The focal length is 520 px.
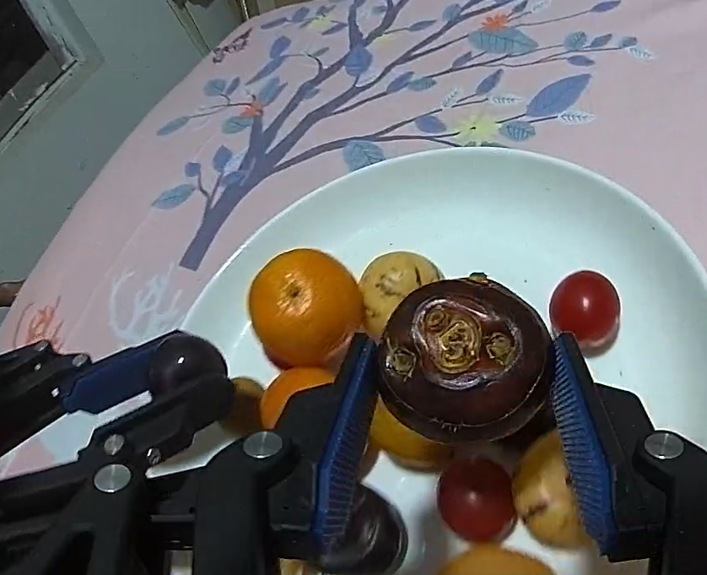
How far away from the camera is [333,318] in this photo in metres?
0.200

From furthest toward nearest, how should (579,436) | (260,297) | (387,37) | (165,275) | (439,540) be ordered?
(387,37) → (165,275) → (260,297) → (439,540) → (579,436)

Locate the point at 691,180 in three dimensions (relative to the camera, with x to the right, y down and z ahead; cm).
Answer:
(17.4, -5.3, 22.4)

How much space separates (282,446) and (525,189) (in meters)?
0.194

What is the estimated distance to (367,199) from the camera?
27.7 cm

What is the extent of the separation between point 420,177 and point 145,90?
1357mm

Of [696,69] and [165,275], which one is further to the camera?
[165,275]

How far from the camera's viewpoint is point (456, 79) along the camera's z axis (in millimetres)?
359

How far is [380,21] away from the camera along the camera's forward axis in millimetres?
469

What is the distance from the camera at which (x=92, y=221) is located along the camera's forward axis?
46.0 centimetres

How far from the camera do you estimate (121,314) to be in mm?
360

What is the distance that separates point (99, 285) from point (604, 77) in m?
0.411

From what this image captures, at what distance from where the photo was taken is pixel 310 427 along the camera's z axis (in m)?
0.090

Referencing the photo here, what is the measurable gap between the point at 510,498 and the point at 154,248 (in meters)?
0.324

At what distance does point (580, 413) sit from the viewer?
86 millimetres

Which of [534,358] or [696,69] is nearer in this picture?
[534,358]

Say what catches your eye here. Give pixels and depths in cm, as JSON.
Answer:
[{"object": "held brown fruit", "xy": [463, 367], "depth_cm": 10.8}, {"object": "plate", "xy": [674, 283], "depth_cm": 17.3}]

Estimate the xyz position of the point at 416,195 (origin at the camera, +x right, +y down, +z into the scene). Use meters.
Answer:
(0.033, -0.048, 0.268)
